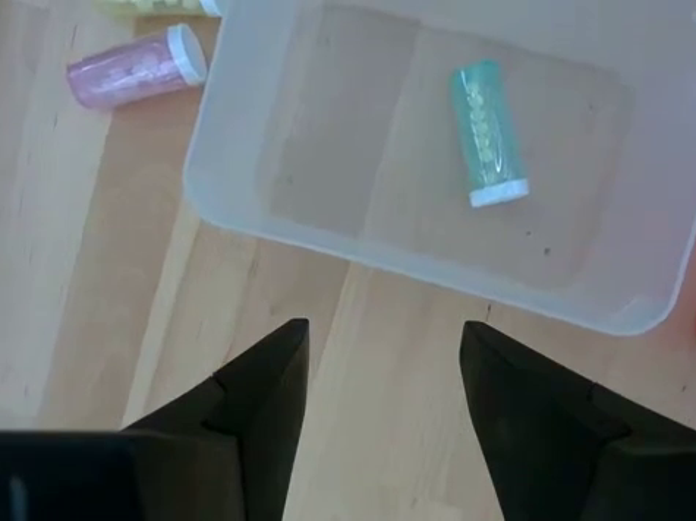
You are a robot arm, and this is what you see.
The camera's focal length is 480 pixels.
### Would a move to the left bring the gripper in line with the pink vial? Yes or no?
yes

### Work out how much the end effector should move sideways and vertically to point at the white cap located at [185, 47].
left: 86 mm, up: 75 mm

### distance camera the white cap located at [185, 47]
223 mm

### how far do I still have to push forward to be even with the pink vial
147 mm

